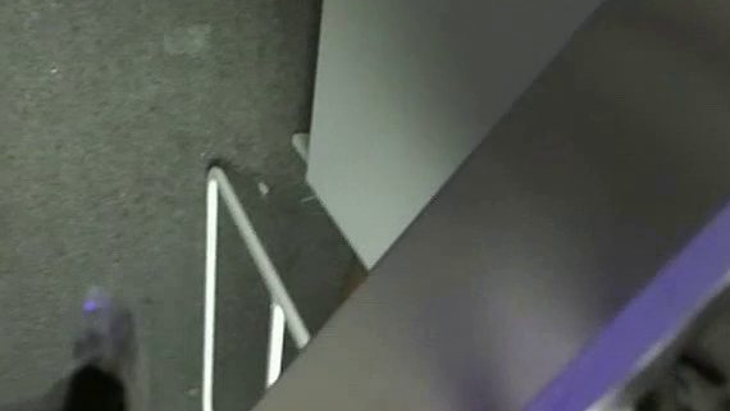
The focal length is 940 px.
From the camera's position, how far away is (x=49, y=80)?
128.4 cm

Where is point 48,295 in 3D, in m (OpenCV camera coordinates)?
(-0.518, 0.145, 1.475)

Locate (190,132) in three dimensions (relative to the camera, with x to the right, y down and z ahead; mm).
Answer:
(-266, -112, 1414)

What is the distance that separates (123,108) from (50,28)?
162 millimetres

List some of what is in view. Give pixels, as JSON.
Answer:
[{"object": "handle", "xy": [646, 325]}]

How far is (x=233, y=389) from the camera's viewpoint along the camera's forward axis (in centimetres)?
169.2

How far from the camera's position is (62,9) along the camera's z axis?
4.069 feet

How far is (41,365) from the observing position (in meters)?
1.547

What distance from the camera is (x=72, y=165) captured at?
137.0cm

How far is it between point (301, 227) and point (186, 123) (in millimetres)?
289

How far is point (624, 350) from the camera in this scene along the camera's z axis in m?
0.163

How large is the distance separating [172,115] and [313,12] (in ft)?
0.833

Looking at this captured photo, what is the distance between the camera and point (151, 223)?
58.15 inches

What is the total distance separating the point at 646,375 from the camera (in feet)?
0.535

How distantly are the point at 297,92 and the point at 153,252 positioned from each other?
351 mm
